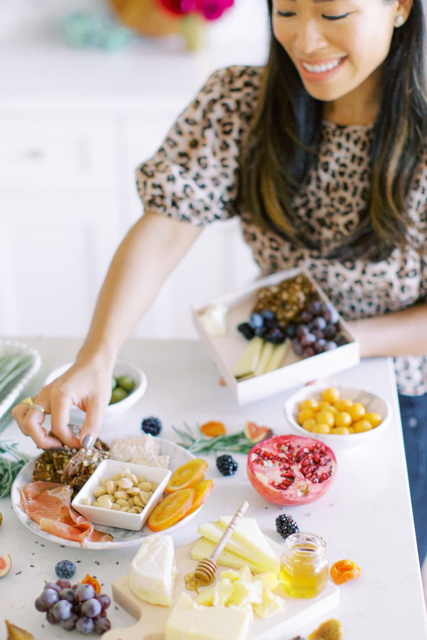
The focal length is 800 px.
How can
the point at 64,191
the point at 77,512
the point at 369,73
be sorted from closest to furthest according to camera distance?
the point at 77,512 < the point at 369,73 < the point at 64,191

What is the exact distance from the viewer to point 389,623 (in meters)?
1.05

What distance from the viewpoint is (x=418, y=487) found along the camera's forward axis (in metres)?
1.79

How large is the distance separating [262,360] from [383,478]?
1.07 ft

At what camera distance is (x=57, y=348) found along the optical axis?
173cm

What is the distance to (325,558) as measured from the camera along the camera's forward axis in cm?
107

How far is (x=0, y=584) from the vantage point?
112cm

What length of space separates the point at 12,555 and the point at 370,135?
1048mm

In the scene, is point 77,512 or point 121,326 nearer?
point 77,512

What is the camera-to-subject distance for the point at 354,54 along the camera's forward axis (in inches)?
55.9

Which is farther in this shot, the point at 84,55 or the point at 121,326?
the point at 84,55

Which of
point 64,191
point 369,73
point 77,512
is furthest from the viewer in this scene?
point 64,191

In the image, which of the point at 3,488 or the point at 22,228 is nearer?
the point at 3,488

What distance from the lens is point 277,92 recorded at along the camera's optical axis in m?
1.64

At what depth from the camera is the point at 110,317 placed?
153 cm

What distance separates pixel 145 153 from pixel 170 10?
2.09 ft

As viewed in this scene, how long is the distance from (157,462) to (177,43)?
238cm

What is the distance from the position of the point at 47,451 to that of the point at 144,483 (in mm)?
176

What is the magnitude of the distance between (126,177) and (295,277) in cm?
142

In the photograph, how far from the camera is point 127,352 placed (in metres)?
1.71

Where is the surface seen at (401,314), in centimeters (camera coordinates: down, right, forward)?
(-1, 39, 168)

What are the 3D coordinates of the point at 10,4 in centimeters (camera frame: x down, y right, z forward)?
(-131, -84, 329)

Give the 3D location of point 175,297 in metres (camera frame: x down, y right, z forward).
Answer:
(-0.09, -0.15, 3.12)
